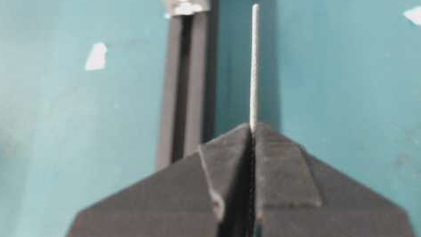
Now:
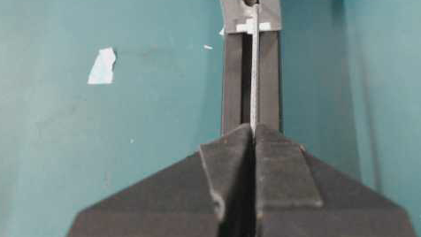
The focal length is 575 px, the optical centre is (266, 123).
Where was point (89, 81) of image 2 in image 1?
[86, 68]
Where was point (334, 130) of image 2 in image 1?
[264, 86]
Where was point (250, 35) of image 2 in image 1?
[191, 16]
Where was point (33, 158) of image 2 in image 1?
[46, 127]
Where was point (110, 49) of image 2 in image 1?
[102, 45]
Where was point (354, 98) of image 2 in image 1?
[280, 62]
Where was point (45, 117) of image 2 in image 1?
[55, 97]
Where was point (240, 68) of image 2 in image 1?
[179, 40]
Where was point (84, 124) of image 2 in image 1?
[82, 100]
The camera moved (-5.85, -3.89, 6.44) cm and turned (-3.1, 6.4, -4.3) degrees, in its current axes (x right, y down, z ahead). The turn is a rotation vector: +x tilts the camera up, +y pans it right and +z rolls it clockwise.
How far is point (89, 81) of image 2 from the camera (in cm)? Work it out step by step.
Match in image 1: (86, 68)
Lens distortion: small
With the camera's turn undone = (86, 68) rotated by (3.1, -6.4, 4.3) degrees = (17, 17)
Disparity in x = 17 - 89 = -72 px
Pixels from centre = 17 - 266 = -249 px
Depth = (focal length × move right - pixels from centre × move ahead) / disparity = (575 × (-5.85) - (-249) × 6.44) / (-72) = (-3363.75 - (-1603.56)) / (-72) = -1760.19 / (-72) = 24.4 cm
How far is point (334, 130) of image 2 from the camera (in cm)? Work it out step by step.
Match in image 1: (264, 86)
Lens distortion: small
With the camera's turn undone = (264, 86) rotated by (3.1, -6.4, 4.3) degrees = (203, 52)
Disparity in x = 203 - 334 = -131 px
Pixels from centre = 203 - 266 = -63 px
Depth = (focal length × move right - pixels from centre × move ahead) / disparity = (575 × (-5.85) - (-63) × 6.44) / (-131) = (-3363.75 - (-405.72)) / (-131) = -2958.03 / (-131) = 22.6 cm
